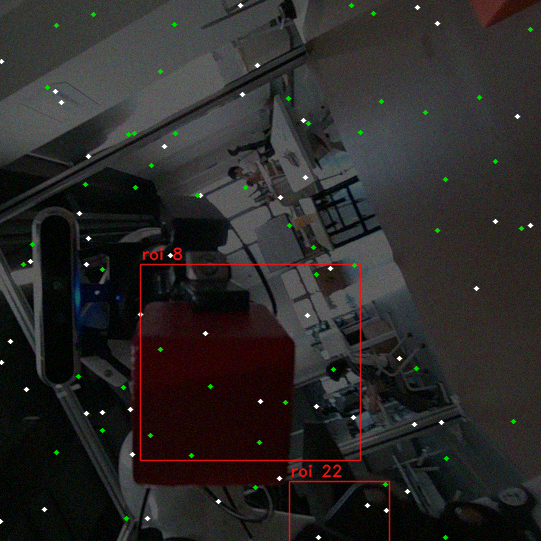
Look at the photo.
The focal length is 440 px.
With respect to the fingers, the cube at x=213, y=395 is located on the right.
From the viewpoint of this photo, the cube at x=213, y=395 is 11.5cm away.
